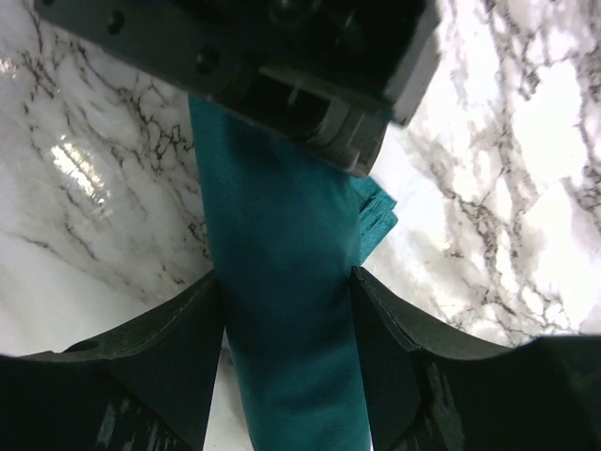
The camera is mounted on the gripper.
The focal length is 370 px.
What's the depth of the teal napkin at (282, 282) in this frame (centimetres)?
Estimated at 13.3 centimeters.
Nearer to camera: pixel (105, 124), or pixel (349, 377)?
pixel (105, 124)
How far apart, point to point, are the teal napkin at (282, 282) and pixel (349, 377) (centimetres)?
~5.3 centimeters
